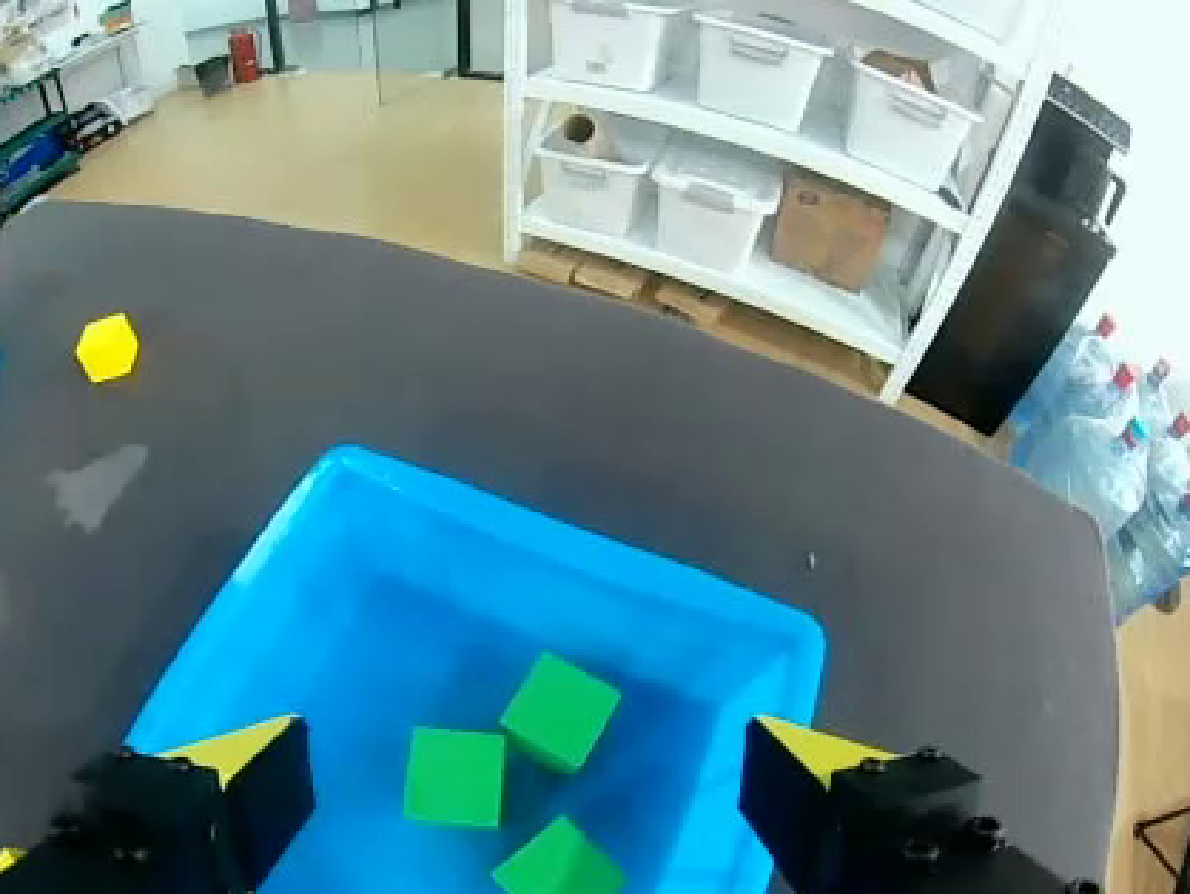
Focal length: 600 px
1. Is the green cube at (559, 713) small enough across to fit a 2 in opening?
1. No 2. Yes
2
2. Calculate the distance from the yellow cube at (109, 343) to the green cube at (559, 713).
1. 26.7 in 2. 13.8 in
2
